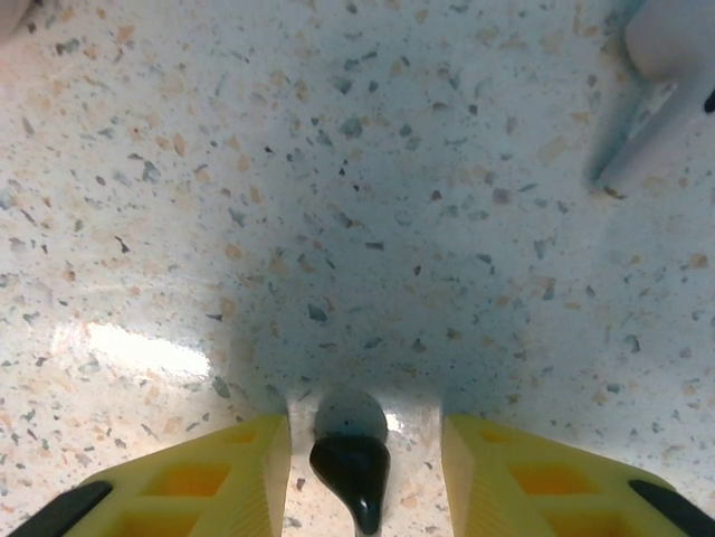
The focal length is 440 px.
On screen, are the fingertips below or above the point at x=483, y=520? In the photo, the fingertips are above the point at x=483, y=520.
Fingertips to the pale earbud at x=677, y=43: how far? I estimate 0.087 metres.
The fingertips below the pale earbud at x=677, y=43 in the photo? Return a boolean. True.
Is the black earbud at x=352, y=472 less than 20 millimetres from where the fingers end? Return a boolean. true
